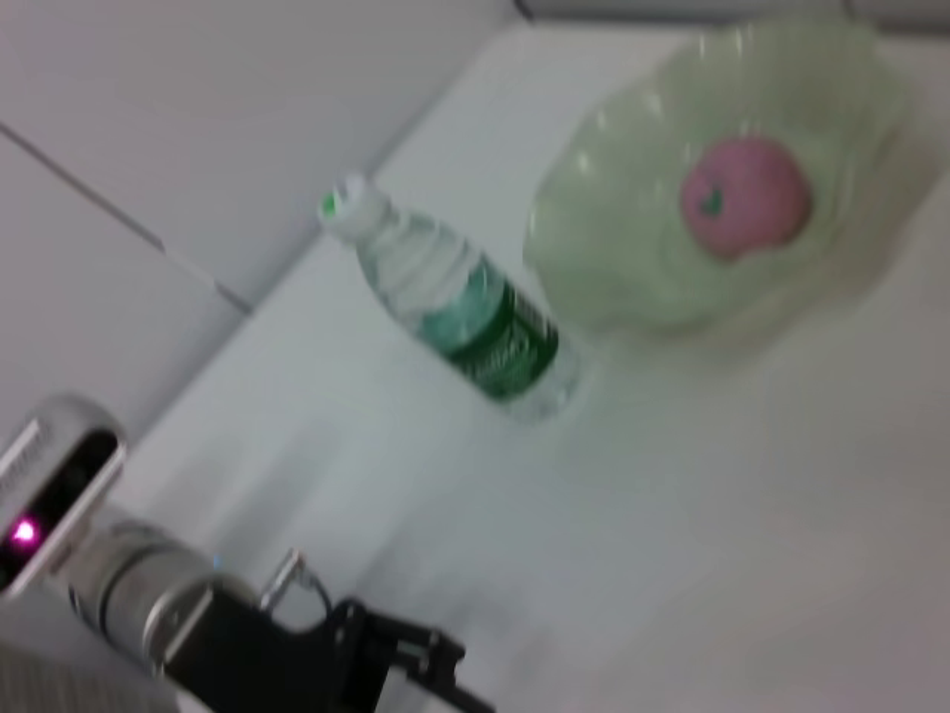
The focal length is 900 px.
**Question:** Is a finger opening of 20 millimetres wide enough for the bottle?
1: No 2: Yes
**Answer:** 1

**Question:** Which way must the fruit plate at x=615, y=256 move to reach the bottle, left or right?
1: right 2: left
**Answer:** 2

